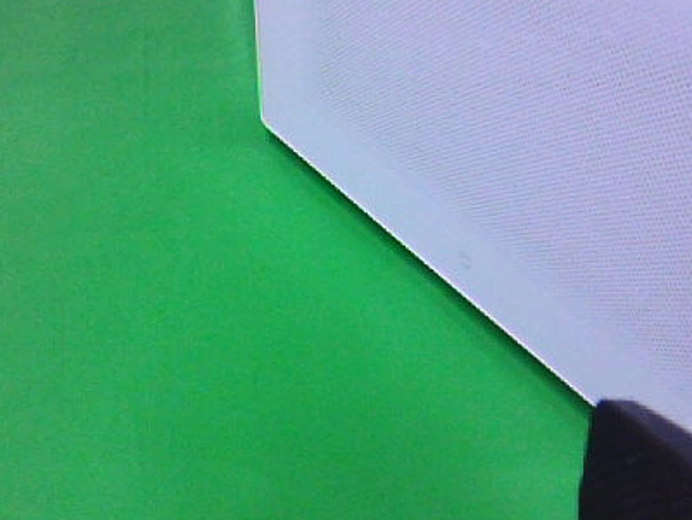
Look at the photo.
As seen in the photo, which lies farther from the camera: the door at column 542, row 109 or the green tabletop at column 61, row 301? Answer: The green tabletop is more distant.
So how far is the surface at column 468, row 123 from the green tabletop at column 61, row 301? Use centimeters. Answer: roughly 24.4 centimeters
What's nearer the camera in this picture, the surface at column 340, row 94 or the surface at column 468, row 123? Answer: The surface at column 468, row 123 is closest.
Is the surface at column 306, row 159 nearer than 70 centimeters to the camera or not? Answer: yes
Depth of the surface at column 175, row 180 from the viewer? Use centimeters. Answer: Roughly 53.7 centimeters from the viewpoint.
